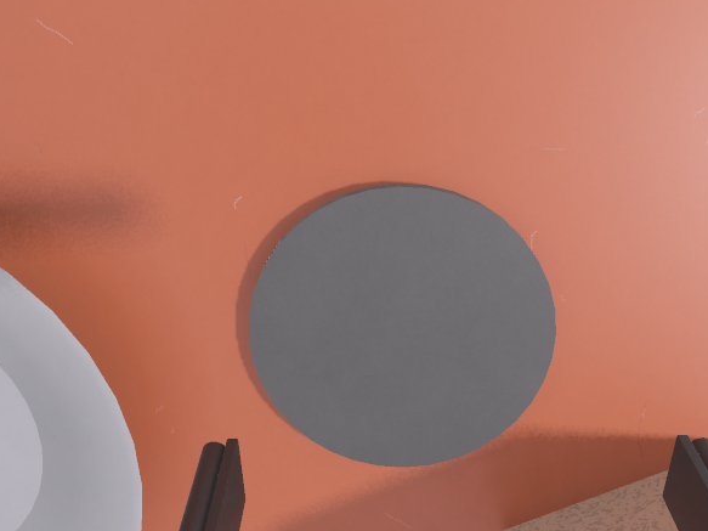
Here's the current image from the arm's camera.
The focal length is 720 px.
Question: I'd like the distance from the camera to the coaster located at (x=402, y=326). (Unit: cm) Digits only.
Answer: 19.8

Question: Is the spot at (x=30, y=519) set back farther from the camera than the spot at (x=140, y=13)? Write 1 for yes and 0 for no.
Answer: 1

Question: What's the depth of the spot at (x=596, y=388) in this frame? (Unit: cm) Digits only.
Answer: 20.7

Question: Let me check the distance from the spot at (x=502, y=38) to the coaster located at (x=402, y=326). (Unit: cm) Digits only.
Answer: 7.9

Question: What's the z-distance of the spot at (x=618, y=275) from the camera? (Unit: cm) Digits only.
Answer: 19.5

